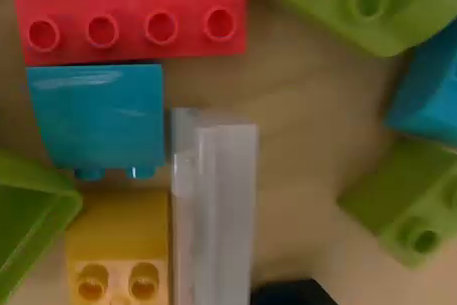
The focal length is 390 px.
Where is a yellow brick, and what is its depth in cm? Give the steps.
Position in the image: (119, 276)
Edges: (67, 274), (169, 274)
Size in the image = 169 - 67 = 102 px
Real size: about 3.1 cm
Depth = focal length * real size / size in the image = 390 * 3.1 / 102 = 11.9 cm
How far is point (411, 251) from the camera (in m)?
0.110
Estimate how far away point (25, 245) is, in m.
0.112
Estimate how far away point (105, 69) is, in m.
0.094
